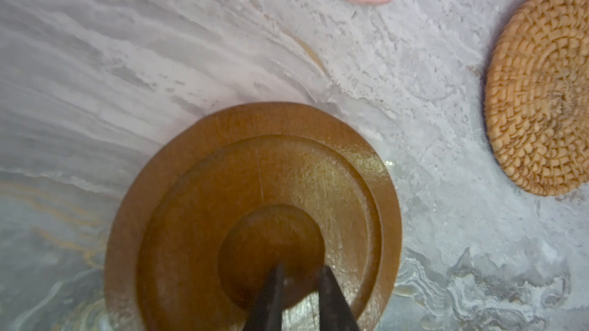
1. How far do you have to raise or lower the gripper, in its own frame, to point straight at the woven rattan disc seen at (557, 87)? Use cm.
The gripper should go 5.3 cm up.
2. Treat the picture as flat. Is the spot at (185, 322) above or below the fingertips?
The spot at (185, 322) appears below the fingertips in the picture.
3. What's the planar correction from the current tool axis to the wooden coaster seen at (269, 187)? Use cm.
You'd move 1.2 cm to the left and 3.3 cm up.
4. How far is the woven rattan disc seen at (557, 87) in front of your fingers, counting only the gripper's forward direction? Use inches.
Looks like 2.6 in.
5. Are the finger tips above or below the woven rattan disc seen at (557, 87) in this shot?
In the shot, the finger tips are below the woven rattan disc seen at (557, 87).
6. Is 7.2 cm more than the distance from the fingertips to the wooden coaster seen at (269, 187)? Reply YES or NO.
YES
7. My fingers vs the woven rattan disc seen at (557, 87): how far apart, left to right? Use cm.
Roughly 14.0 cm to the right.
